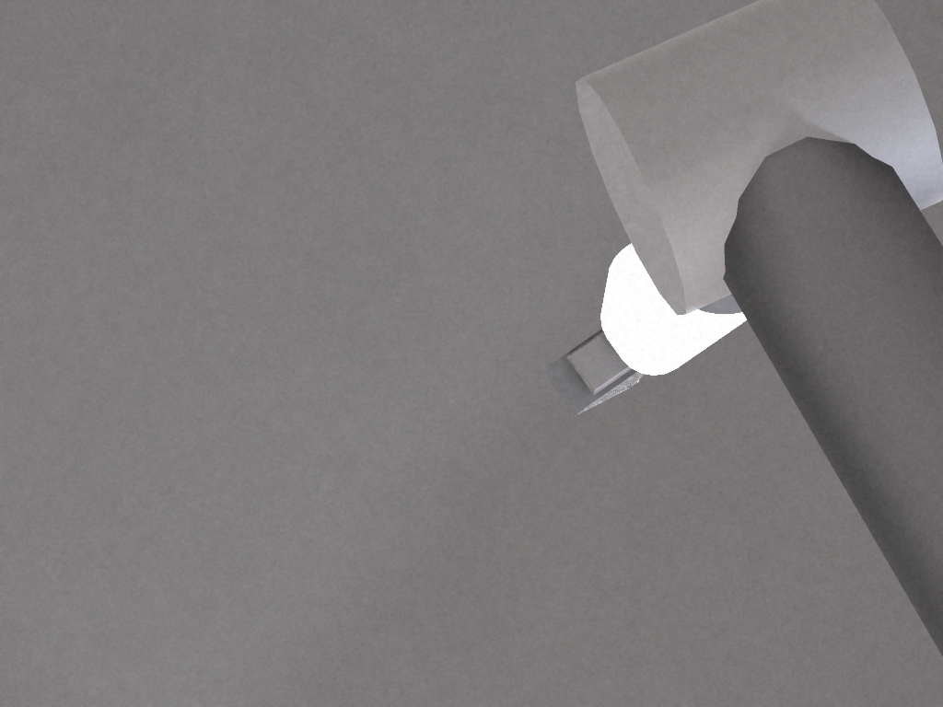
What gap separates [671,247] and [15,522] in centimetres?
123.1

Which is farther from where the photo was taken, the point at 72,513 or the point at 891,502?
the point at 72,513

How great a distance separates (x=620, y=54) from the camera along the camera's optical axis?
1.99 m

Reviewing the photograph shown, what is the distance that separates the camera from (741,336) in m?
1.95

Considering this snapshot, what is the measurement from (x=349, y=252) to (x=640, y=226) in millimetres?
1192

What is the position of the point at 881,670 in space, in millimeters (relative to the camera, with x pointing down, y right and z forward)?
(187, 242, 1907)

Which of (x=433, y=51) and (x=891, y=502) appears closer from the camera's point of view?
(x=891, y=502)

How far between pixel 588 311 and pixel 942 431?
125.4 cm

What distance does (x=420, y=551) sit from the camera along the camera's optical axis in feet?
6.31

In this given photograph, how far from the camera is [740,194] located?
0.75 metres

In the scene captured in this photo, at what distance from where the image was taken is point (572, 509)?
192.9 centimetres

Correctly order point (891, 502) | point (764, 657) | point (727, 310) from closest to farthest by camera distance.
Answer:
point (891, 502) → point (727, 310) → point (764, 657)

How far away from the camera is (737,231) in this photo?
748mm

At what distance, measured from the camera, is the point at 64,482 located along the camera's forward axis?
1934 mm

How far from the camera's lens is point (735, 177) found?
0.75m

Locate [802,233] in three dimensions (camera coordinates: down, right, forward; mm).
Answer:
(-27, 75, 735)

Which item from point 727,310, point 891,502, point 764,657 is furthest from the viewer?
point 764,657

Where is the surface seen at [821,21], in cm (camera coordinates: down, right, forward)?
(-7.8, 8.2, 75.5)

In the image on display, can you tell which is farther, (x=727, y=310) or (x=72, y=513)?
(x=72, y=513)

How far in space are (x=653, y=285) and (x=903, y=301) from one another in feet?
0.58

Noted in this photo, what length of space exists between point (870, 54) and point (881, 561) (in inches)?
47.14

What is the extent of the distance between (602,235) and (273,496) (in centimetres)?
25.6

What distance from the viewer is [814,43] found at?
2.464 ft
